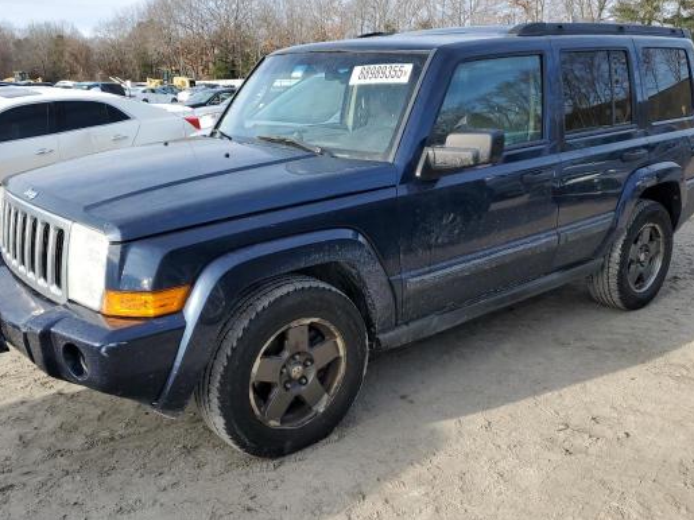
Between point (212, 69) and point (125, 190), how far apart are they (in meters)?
68.3

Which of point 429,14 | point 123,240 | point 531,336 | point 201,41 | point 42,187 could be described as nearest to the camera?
point 123,240

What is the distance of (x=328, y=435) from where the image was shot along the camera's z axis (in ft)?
10.6

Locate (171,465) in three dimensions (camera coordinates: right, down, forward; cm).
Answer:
(-79, 93, 305)

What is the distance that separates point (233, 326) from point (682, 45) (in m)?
4.28

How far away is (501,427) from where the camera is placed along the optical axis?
3.32m

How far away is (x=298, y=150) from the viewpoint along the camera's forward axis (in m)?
3.50

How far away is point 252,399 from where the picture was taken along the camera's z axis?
289cm

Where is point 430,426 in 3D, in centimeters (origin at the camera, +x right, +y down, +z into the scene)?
(42, 83, 335)

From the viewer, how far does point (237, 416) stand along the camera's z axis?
284 centimetres

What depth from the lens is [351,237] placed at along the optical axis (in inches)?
120

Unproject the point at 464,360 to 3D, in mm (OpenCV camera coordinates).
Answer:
(715, 611, 4085)

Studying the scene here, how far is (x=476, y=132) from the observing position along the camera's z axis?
10.7ft

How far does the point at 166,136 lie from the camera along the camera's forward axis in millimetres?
9354

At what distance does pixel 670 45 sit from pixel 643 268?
1.68 m

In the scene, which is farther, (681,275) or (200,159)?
(681,275)

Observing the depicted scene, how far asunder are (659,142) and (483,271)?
6.50 ft

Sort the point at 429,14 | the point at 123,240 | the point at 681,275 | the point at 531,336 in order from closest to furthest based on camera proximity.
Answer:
the point at 123,240, the point at 531,336, the point at 681,275, the point at 429,14

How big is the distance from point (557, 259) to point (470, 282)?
83cm

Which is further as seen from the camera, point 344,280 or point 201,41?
point 201,41

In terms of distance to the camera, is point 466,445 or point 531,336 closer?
point 466,445

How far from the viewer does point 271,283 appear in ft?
9.47

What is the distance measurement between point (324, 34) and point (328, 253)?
52156 millimetres
